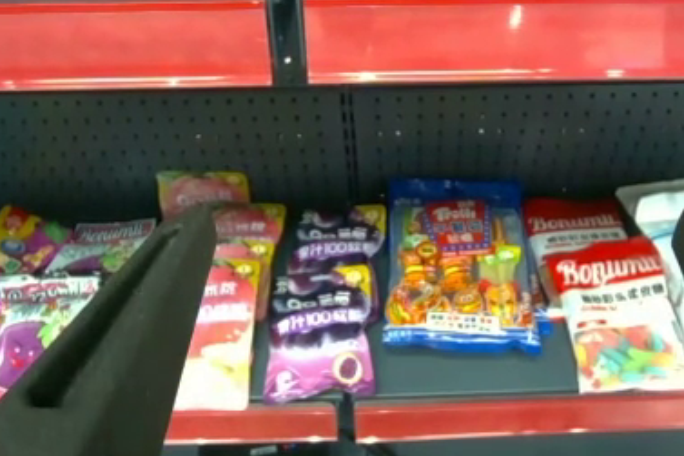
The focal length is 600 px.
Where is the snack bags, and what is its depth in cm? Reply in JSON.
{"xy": [449, 262], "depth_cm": 65.2}
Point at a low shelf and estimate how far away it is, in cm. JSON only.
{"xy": [552, 411], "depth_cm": 58.7}
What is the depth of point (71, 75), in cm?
29.1
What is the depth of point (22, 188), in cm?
74.0
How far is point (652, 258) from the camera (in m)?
0.645
